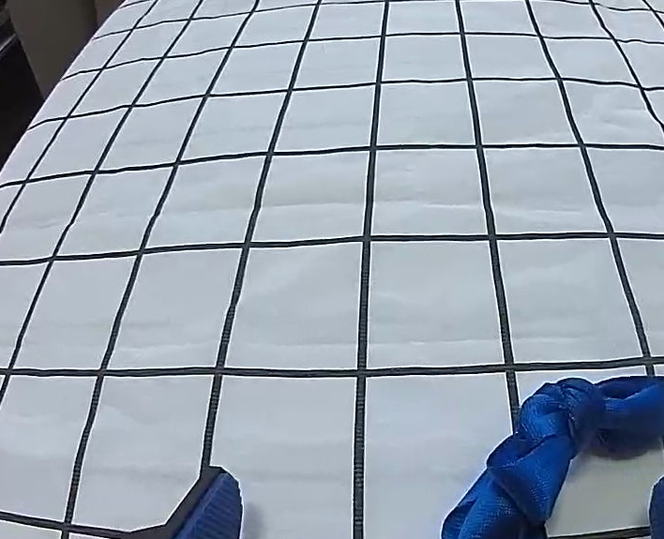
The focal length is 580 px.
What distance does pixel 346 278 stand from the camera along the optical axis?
0.557 ft

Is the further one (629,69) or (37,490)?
(629,69)

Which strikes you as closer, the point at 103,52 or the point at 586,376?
the point at 586,376

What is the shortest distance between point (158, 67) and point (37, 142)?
72 mm

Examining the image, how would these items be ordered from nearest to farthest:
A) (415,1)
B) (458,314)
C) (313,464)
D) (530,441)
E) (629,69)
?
(530,441)
(313,464)
(458,314)
(629,69)
(415,1)

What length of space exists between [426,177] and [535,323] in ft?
0.225

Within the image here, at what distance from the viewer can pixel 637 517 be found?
110 mm

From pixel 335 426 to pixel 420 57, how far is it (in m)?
0.180

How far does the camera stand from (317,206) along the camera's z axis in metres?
0.192

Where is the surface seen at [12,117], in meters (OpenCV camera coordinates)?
(-0.427, -0.202, 0.658)

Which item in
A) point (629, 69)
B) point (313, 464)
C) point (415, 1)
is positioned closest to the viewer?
point (313, 464)

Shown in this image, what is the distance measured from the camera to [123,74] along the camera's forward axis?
0.924 ft

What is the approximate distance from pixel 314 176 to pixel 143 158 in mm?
77

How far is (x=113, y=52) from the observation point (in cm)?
30.4

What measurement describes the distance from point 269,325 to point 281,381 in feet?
0.062

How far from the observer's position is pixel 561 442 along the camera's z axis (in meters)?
0.104

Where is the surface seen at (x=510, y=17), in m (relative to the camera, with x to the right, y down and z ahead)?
(0.088, -0.135, 0.273)

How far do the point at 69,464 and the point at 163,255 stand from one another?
7.4cm

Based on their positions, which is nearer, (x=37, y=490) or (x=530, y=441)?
(x=530, y=441)

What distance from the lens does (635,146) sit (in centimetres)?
19.5

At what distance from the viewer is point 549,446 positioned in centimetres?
10.3

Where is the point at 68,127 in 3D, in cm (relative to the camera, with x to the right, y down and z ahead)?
(-13.0, -6.9, 25.5)

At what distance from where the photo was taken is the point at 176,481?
135 millimetres
